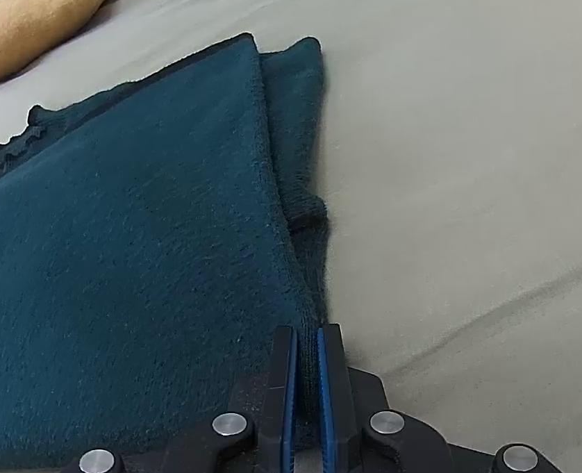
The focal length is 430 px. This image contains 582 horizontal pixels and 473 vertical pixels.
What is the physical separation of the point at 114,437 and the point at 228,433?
0.089 meters

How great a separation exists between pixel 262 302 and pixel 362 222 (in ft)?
0.169

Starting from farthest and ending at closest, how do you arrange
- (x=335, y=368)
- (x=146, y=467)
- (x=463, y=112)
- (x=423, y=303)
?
1. (x=463, y=112)
2. (x=423, y=303)
3. (x=335, y=368)
4. (x=146, y=467)

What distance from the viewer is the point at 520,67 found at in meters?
0.192

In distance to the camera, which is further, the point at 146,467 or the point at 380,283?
the point at 380,283

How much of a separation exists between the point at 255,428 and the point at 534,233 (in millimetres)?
119

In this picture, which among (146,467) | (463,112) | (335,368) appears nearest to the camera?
(146,467)

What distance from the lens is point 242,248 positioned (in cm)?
16.6

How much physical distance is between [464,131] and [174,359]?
155 millimetres

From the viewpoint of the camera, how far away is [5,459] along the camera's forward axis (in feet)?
0.498

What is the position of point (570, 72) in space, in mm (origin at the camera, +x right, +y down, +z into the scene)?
(145, -85, 178)

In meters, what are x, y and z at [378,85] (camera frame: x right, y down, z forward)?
(0.046, -0.081, 0.217)

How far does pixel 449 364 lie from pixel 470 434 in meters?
0.024

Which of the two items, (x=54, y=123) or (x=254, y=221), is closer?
(x=254, y=221)

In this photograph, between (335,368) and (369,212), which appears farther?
(369,212)

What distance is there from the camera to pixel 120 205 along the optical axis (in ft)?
0.665

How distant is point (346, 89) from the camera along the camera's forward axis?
223 millimetres

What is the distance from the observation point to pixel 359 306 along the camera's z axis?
15.0 centimetres

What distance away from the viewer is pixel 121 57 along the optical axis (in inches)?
14.72

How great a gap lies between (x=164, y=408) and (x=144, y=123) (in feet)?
0.555

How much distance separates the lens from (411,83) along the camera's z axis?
0.689 ft

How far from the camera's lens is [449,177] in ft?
0.550

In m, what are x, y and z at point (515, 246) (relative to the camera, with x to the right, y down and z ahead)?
(0.080, 0.004, 0.140)
